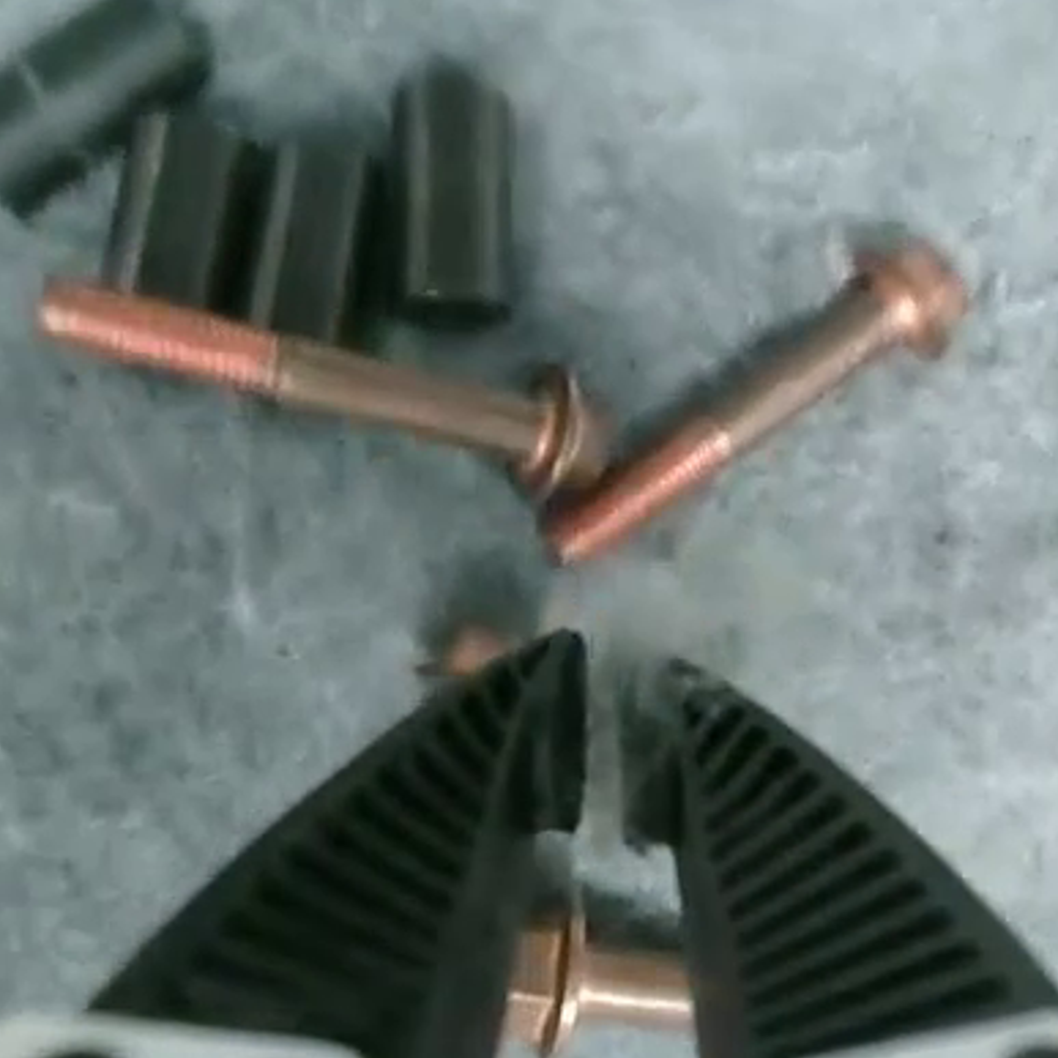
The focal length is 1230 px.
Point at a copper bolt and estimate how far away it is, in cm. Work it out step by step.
Position in the image: (550, 438)
Edge pixels: (88, 285), (603, 450)
Apparent size = √((603 − 88)² + (450 − 285)²) = 541 px
True size ≈ 7.1 cm
Depth = focal length × true size ÷ apparent size = 1230 × 7.1 ÷ 541 = 16.1 cm
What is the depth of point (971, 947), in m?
0.087
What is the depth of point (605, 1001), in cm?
16.0
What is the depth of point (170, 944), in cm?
8.1
